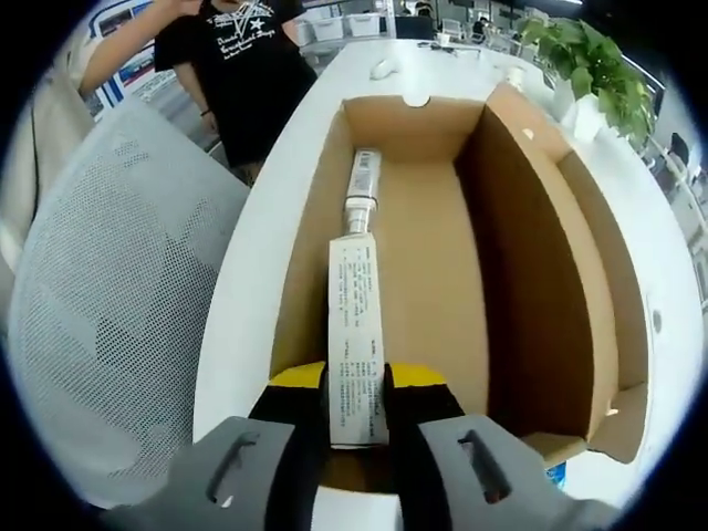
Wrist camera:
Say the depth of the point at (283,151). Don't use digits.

thirty-two centimetres

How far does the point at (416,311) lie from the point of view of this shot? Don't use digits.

seventeen centimetres

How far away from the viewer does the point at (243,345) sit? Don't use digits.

eighteen centimetres

